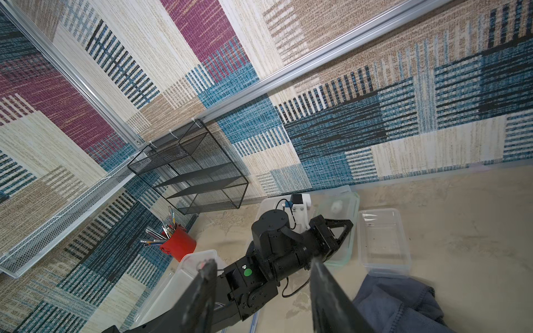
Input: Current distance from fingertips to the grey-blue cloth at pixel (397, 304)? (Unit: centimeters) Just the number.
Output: 35.4
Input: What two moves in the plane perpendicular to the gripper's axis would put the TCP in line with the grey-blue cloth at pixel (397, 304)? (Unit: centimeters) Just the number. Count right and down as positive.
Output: [22.2, 24.7]
